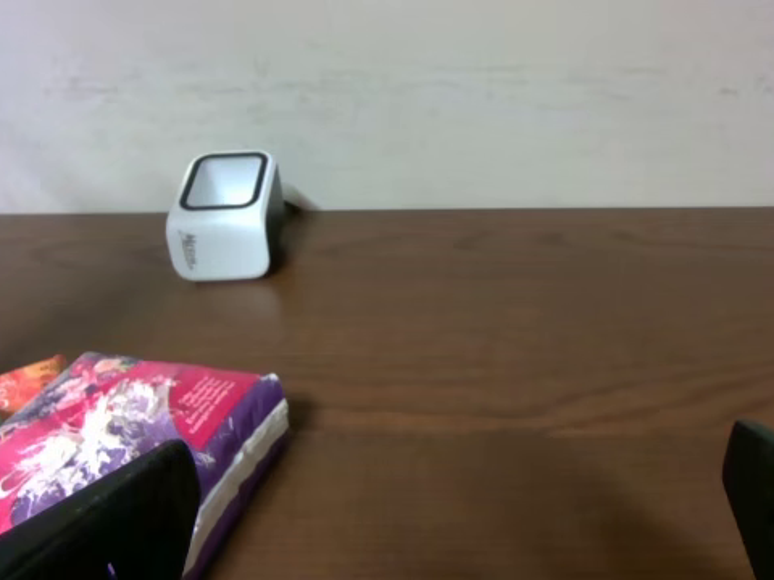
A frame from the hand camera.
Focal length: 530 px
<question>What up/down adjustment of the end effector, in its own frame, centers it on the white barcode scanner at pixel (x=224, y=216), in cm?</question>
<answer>down 6.1 cm</answer>
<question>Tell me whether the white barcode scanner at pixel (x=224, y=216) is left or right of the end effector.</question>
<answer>left</answer>
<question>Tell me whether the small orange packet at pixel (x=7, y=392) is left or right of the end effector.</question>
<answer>left</answer>
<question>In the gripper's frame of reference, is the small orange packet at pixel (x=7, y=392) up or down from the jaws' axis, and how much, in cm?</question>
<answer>down 11.5 cm</answer>
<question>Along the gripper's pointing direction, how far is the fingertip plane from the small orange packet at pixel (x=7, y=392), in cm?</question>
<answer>roughly 18.3 cm</answer>
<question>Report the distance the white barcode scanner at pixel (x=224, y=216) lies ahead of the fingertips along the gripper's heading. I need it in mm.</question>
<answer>roughly 368 mm</answer>
